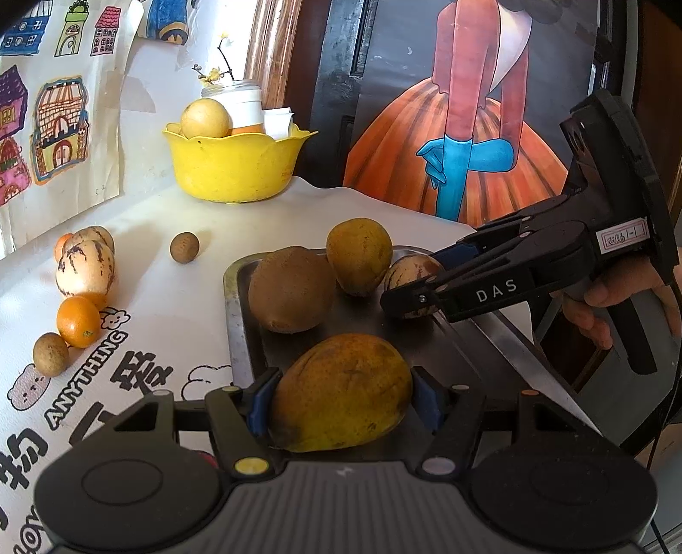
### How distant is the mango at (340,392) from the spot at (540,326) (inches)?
That's roughly 42.1 in.

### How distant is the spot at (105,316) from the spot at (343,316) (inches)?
That's roughly 7.1 in.

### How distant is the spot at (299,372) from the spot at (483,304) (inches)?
That's roughly 3.7 in.

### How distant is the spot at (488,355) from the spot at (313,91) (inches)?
That's roughly 26.1 in.

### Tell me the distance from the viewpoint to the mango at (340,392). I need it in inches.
Roughly 4.4 in.

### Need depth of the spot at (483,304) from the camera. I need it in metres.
The spot at (483,304) sits about 0.148 m away.

